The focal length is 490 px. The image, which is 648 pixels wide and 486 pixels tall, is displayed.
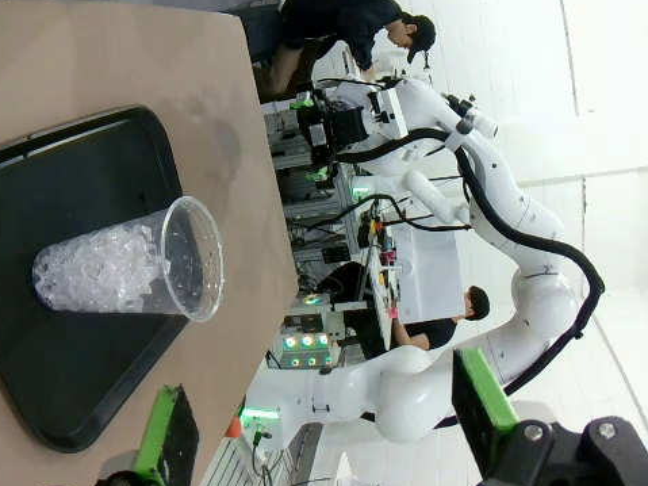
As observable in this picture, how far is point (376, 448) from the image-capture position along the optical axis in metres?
3.324

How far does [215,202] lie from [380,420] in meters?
0.499

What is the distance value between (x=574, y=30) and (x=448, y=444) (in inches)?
131.23

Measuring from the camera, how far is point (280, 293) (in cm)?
99.7

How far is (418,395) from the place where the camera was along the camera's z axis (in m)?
0.842

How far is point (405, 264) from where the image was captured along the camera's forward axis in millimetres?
2820

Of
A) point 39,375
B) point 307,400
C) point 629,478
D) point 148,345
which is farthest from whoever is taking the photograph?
point 307,400

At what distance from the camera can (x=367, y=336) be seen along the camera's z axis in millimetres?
3292

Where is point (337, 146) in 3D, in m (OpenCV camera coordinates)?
(0.020, -0.142, 0.711)

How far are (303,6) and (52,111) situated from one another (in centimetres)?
198.8

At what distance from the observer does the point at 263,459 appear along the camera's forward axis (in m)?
1.000

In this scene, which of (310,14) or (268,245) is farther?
(310,14)

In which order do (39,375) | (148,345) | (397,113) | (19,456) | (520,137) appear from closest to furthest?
1. (19,456)
2. (39,375)
3. (148,345)
4. (397,113)
5. (520,137)

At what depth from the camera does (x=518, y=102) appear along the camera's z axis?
370.4cm

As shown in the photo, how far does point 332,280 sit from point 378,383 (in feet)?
7.543

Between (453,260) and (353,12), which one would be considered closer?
(353,12)

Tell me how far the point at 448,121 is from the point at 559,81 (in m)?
3.430

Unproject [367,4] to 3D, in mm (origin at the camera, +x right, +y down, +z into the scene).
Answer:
(200, -1081, 2034)

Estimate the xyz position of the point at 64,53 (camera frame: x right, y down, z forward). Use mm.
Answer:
(-255, -187, 409)

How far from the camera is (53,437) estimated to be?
0.358m

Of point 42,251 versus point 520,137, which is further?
point 520,137

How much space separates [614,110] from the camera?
3499mm

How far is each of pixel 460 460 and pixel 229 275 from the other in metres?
2.826
